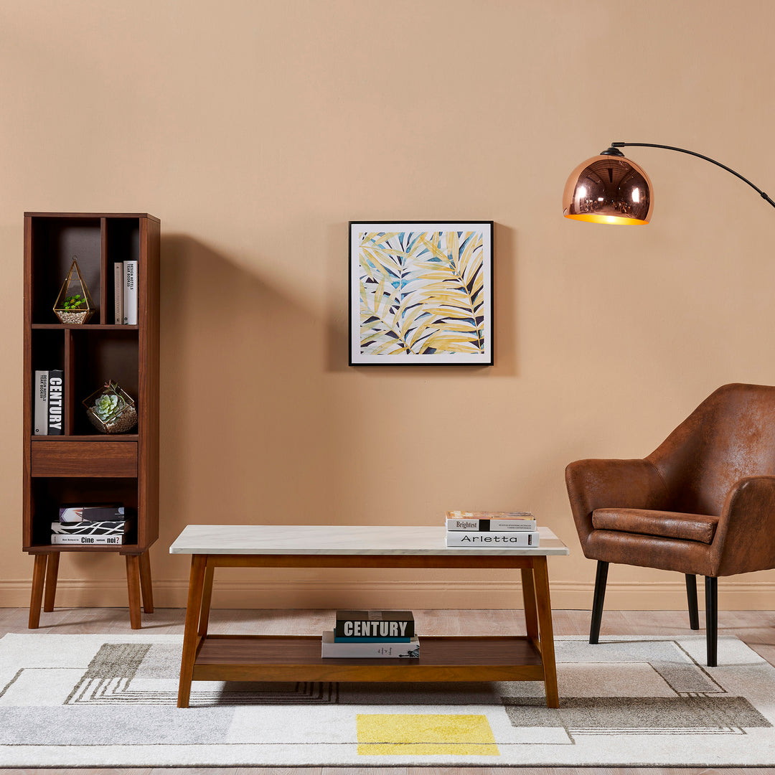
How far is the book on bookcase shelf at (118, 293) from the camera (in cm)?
330.3
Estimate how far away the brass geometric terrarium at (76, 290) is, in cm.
332.2
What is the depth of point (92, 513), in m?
3.330
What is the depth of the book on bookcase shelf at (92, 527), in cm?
331.1
